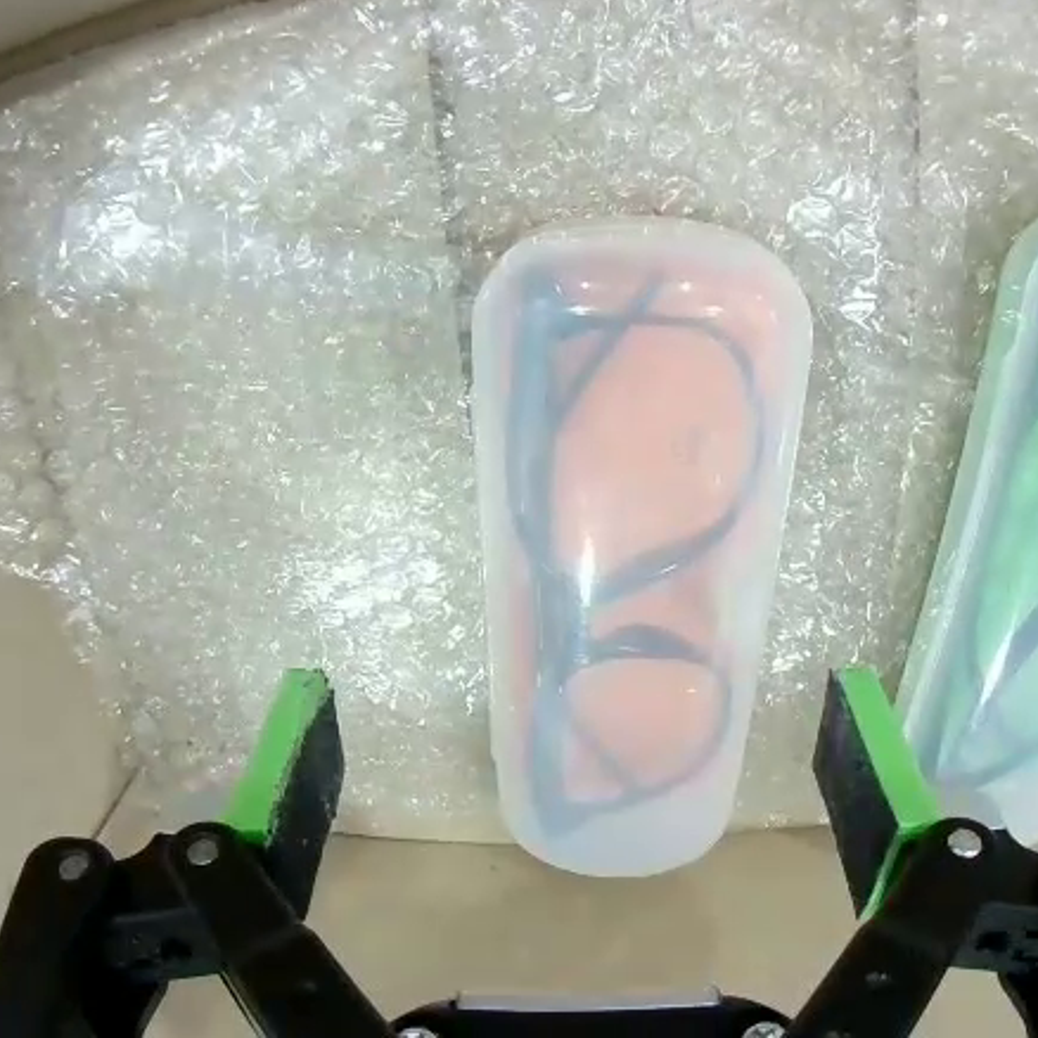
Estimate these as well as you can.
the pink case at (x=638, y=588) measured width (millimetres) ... 67
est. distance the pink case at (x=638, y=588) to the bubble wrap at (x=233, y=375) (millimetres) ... 103
